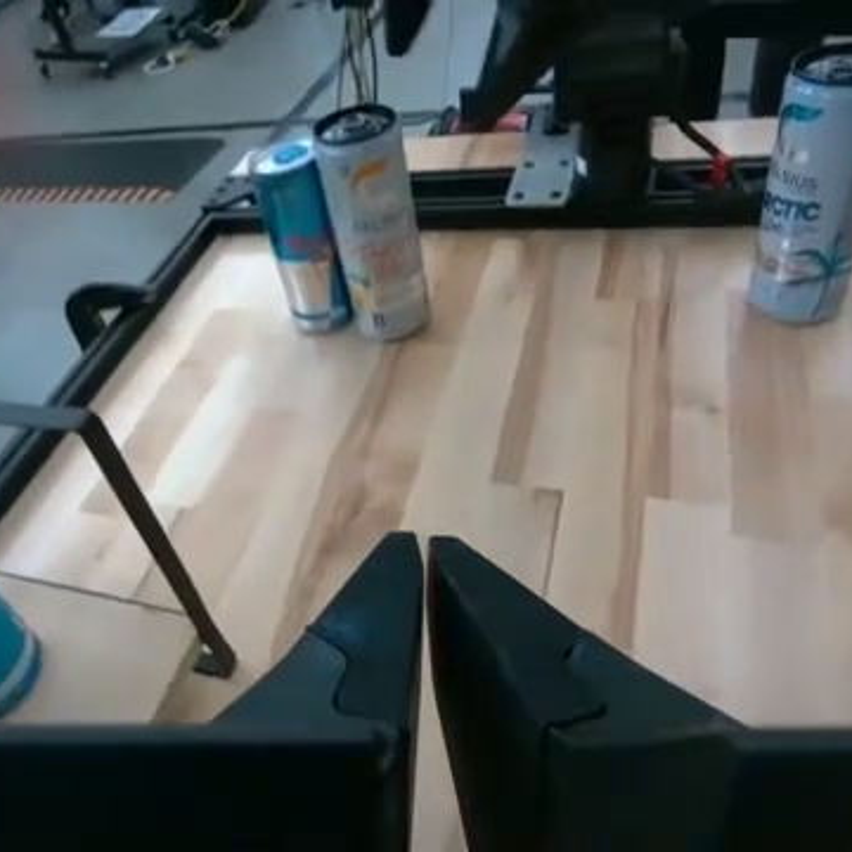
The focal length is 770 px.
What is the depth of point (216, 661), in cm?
39.6
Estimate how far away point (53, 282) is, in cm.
249.2
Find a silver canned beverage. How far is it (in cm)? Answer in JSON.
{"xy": [843, 91], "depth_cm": 39.8}
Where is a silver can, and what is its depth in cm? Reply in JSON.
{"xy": [358, 133], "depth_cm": 47.5}
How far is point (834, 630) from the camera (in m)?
0.348
